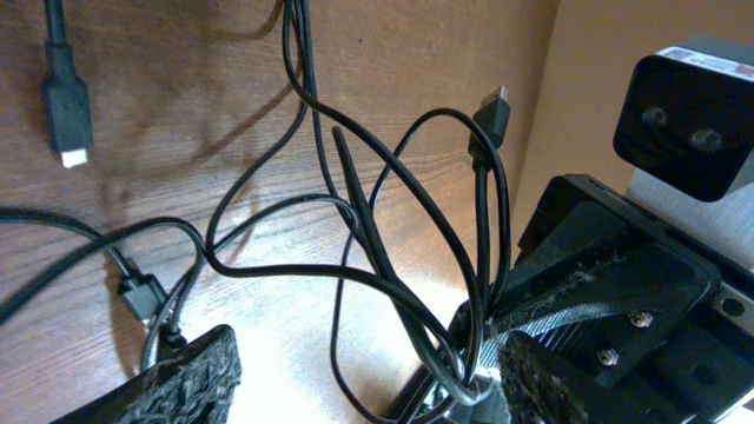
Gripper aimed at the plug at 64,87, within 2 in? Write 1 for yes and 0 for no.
0

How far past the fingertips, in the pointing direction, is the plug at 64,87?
around 57 mm

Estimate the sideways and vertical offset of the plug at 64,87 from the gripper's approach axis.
101 mm to the left, 55 mm up

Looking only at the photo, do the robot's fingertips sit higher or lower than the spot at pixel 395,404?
higher

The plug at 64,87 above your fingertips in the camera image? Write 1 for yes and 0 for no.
1

